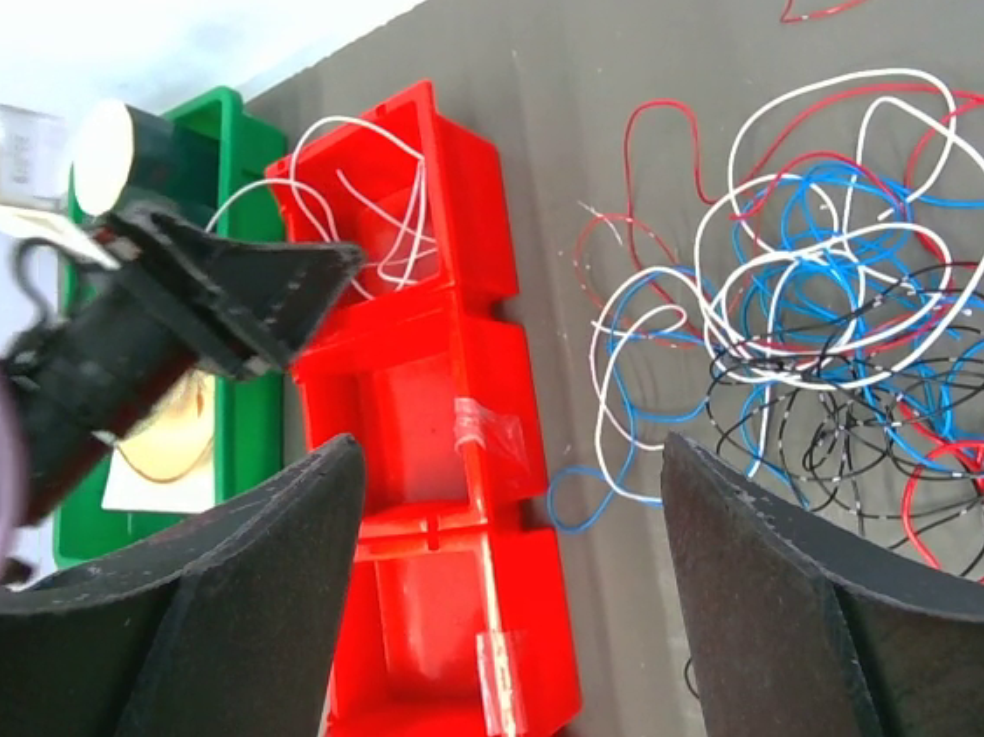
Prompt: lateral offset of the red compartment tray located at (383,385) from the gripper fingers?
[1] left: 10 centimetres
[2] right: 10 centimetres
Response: 1

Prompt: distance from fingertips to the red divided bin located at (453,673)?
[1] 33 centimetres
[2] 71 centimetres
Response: 1

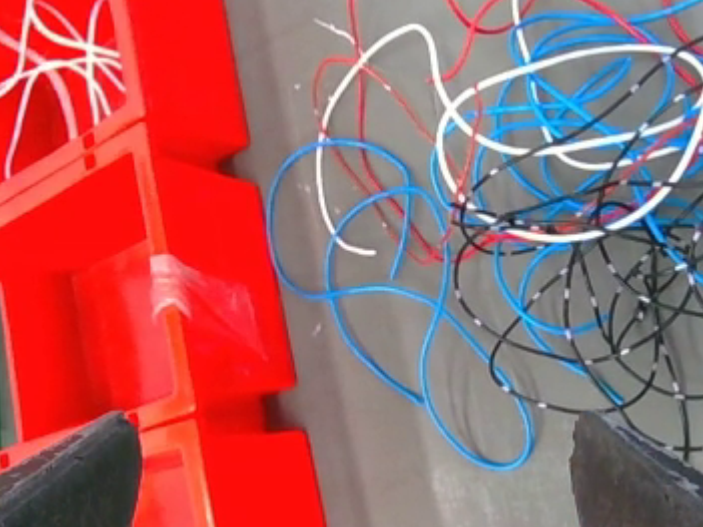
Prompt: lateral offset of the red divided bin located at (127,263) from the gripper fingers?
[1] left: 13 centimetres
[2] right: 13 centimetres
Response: 1

